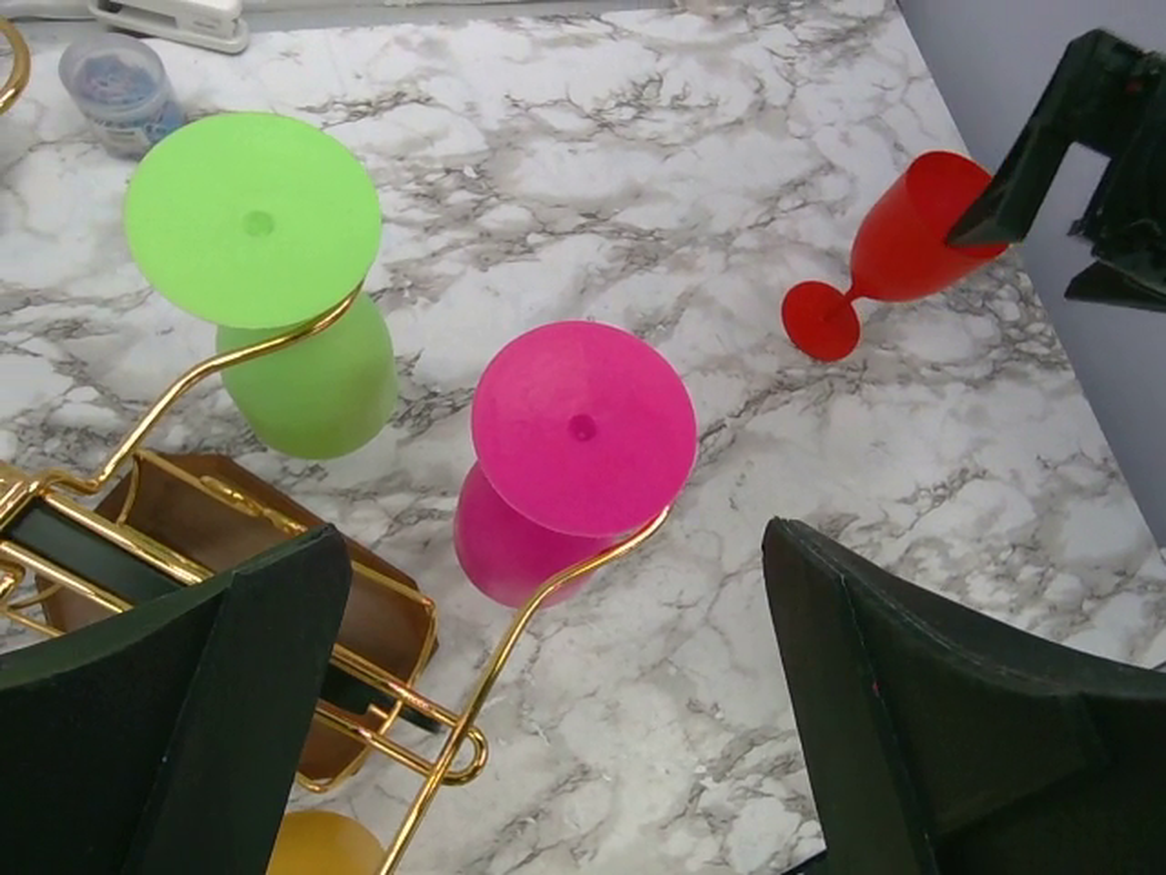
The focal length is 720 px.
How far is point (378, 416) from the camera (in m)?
0.36
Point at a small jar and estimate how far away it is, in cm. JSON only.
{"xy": [115, 81], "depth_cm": 45.0}
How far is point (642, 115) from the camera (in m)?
0.62
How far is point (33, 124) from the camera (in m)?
0.48
